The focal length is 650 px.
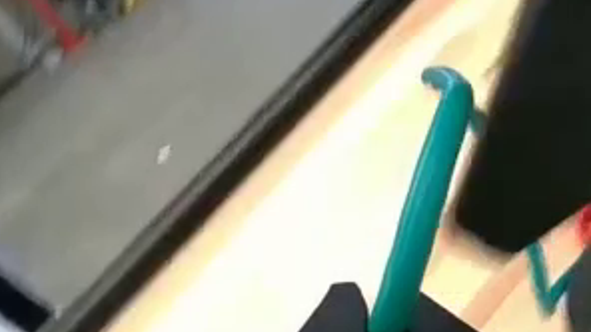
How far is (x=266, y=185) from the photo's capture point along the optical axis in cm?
42.1

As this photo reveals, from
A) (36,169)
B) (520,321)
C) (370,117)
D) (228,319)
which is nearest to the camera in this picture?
(520,321)

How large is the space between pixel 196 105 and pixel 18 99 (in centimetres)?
116.9

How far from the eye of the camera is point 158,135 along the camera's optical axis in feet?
7.059

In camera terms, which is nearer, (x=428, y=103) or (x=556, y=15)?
(x=556, y=15)

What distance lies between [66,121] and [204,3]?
0.726 metres

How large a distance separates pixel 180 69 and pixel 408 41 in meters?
2.013

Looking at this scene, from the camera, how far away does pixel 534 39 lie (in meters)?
0.091

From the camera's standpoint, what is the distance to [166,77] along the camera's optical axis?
2.405m

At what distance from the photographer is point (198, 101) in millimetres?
2188

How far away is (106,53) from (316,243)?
2.628 meters

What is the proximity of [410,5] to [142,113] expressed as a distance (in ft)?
6.322

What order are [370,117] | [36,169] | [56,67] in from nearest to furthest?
[370,117], [36,169], [56,67]

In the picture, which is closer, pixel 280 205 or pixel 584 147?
pixel 584 147

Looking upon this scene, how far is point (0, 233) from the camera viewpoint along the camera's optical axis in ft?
7.213

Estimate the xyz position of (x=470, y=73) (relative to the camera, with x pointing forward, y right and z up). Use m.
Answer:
(0.408, 0.109, 0.058)

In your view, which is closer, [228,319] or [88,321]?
[228,319]

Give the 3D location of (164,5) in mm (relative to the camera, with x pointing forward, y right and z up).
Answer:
(2860, -566, 693)

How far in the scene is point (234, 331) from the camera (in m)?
0.350

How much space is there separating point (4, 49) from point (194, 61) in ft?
4.325

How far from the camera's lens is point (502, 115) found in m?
0.095

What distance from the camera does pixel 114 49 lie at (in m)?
2.782

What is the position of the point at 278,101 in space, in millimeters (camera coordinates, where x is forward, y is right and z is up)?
(449, -12, 44)
